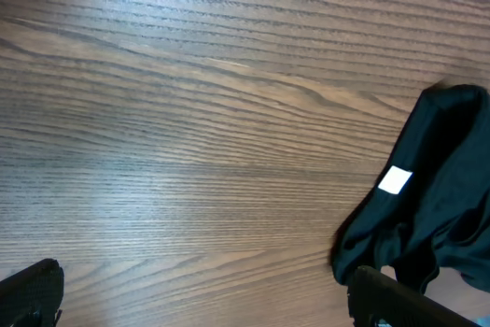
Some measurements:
- Is the dark fabric at pixel (427, 228) less than 8.4 inches away from the gripper tips or not? Reply YES or NO.
- NO
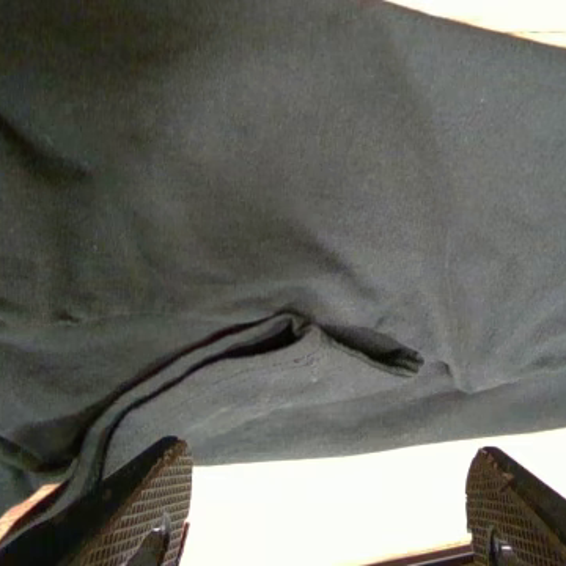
- Is the black fabric at pixel (271, 228) less than 2 inches away from the gripper tips or not? Reply YES or NO.
- NO
